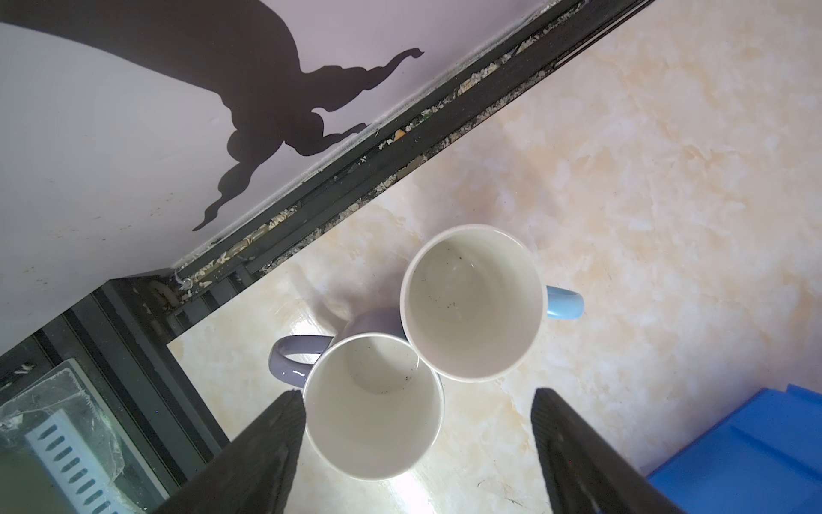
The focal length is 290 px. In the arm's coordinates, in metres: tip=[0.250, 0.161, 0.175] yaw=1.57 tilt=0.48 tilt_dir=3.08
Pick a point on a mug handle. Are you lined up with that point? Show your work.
Mug handle: pixel (566, 304)
Where the gripper would land: (406, 340)
Offset right in the picture: about 0.095 m
Offset up in the picture: about 0.019 m
Picture right, in the arm's axes = (cos(yaw), sin(yaw)) = (cos(1.57), sin(1.57)) = (0.001, 1.000)
Picture up, in the arm's axes = (-sin(yaw), cos(yaw)) = (-1.000, 0.001)
Move = offset right * picture right + offset up * picture up = 0.095 * (0.001, 1.000) + 0.019 * (-1.000, 0.001) = (-0.019, 0.095) m
Target = tip + move = (0.250, 0.161) + (-0.019, 0.095) = (0.231, 0.256) m
Length of the move = sqrt((-0.019)^2 + 0.095^2) = 0.097 m
Lined up (within 0.02 m)? 0.097 >= 0.02, so no
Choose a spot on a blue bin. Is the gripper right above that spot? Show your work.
Blue bin: pixel (749, 468)
Where the gripper would land: (406, 340)
Offset right in the picture: about 0.279 m
Offset up in the picture: about -0.118 m
Picture right, in the arm's axes = (cos(yaw), sin(yaw)) = (cos(1.57), sin(1.57)) = (0.001, 1.000)
Picture up, in the arm's axes = (-sin(yaw), cos(yaw)) = (-1.000, 0.001)
Move = offset right * picture right + offset up * picture up = 0.279 * (0.001, 1.000) + (-0.118) * (-1.000, 0.001) = (0.118, 0.279) m
Target = tip + move = (0.250, 0.161) + (0.118, 0.279) = (0.368, 0.440) m
Length of the move = sqrt(0.118^2 + 0.279^2) = 0.303 m
Lined up (within 0.02 m)? 0.303 >= 0.02, so no
